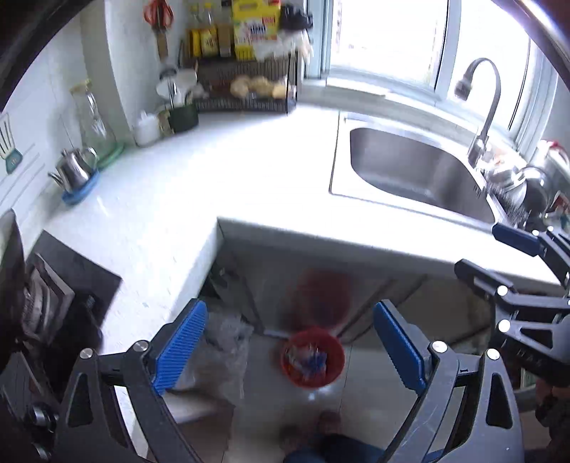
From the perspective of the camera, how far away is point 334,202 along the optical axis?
12.16 inches

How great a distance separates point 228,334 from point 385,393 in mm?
733

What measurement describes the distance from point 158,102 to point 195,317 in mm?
675

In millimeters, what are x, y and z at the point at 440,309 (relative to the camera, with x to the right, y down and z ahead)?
(344, 158, 385)

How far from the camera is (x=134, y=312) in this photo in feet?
0.660

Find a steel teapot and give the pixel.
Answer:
(72, 171)

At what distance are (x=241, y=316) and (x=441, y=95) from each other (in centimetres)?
107.4

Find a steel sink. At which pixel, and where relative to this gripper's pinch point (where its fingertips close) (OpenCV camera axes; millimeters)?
(420, 175), offset (427, -239, 456)

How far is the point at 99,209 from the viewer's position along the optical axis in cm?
30.7

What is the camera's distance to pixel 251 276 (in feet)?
1.416

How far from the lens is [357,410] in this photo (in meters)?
0.686

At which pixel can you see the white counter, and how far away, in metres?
[227,178], 0.344 metres

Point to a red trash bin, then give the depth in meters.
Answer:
[313, 357], 0.718 meters

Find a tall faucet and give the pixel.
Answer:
(494, 104)

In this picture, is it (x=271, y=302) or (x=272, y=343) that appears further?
(x=272, y=343)

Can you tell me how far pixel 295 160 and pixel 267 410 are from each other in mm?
905

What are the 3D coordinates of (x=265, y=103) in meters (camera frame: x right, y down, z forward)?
(-0.060, -0.371, 0.515)

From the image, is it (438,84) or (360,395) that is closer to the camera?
(438,84)

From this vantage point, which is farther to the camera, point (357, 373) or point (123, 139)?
point (357, 373)

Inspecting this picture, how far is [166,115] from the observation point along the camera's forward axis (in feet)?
1.424

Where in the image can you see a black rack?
(245,86)

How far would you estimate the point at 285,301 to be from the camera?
1.676 feet

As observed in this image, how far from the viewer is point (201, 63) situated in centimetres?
46.6
